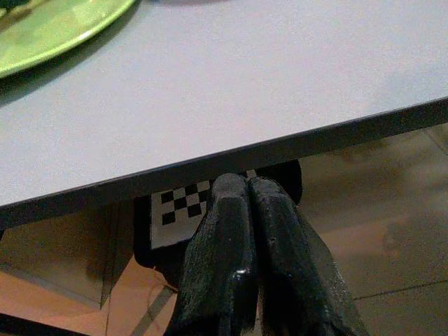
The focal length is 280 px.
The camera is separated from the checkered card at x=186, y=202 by 67.0 centimeters.
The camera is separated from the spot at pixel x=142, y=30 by 21.6 centimeters.
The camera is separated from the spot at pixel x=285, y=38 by 18.1 centimeters.
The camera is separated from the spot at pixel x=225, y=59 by 18.0 centimeters.
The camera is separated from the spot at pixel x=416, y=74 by 14.6 centimeters.
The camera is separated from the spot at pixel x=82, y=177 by 14.7 centimeters.
